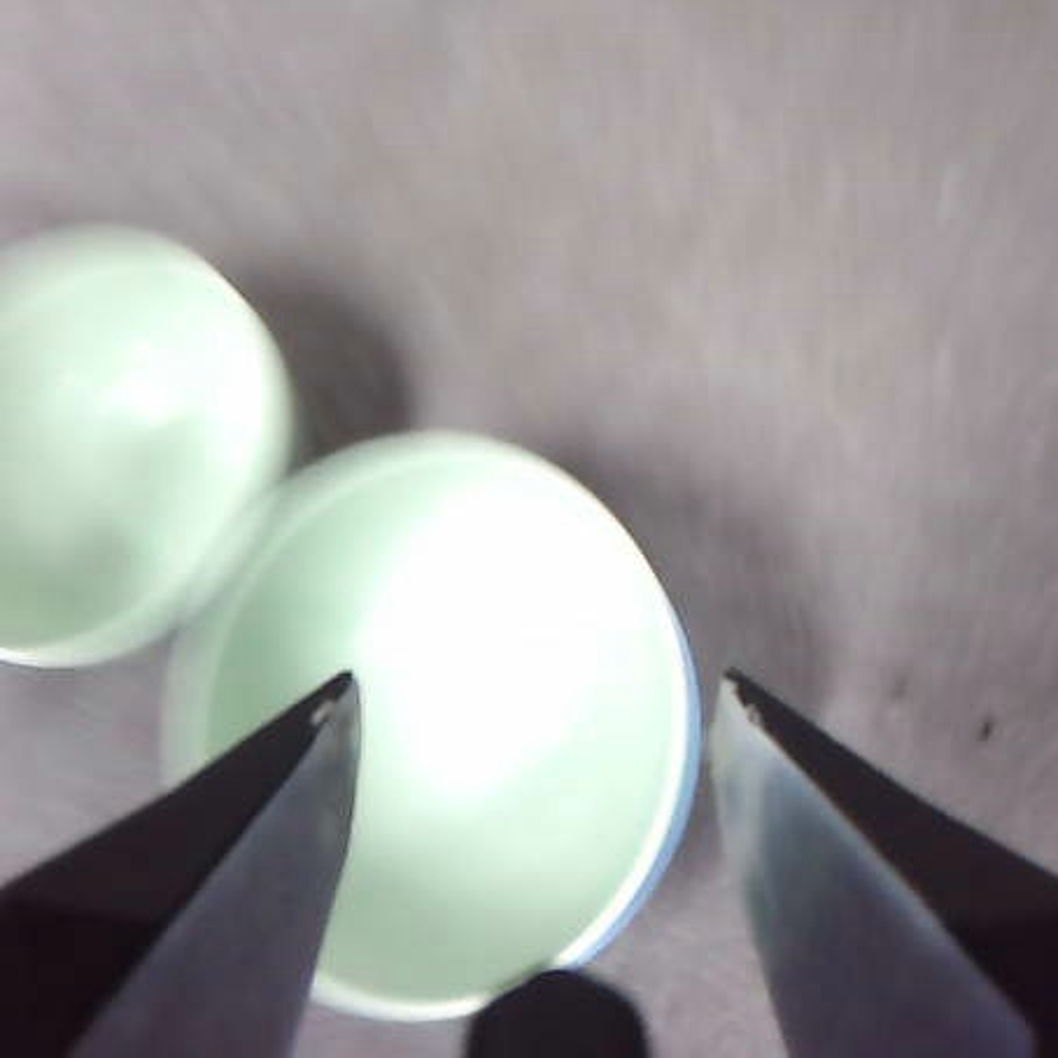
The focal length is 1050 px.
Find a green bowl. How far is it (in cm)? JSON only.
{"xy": [441, 567], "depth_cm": 31.3}
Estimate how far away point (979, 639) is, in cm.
29.1
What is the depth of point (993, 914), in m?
0.077
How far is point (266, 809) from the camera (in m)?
0.094
